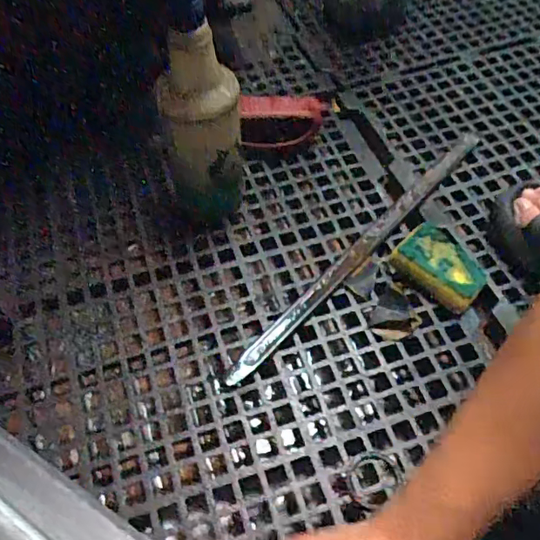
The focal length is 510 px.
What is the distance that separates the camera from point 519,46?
82.4 centimetres

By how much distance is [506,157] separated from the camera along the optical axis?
68.5 cm

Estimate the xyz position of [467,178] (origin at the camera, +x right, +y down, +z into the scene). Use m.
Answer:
(0.255, -0.118, 0.666)

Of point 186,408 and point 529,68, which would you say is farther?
point 529,68

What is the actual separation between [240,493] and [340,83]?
0.577 meters

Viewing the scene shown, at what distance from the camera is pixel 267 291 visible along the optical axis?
1.895ft

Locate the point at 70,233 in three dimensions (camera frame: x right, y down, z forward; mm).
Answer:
(-227, -41, 583)

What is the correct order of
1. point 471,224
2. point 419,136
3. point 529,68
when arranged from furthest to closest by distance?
point 529,68
point 419,136
point 471,224

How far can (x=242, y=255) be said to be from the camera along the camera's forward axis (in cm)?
59.6

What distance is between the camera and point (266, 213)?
2.083 feet

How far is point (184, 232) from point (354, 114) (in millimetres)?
318

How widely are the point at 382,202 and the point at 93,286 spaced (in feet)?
1.180

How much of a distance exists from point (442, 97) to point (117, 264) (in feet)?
1.720

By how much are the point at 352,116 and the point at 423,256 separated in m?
0.273

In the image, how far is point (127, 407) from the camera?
508mm

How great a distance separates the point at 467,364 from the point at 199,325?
0.279 meters

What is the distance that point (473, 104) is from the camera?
74.9 cm

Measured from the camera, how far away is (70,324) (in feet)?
1.811

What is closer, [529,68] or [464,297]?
[464,297]

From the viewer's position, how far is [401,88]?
0.759 meters

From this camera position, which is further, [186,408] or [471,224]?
[471,224]

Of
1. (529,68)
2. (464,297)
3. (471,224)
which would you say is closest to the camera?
(464,297)

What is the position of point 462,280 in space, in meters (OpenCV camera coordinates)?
(0.206, 0.011, 0.552)
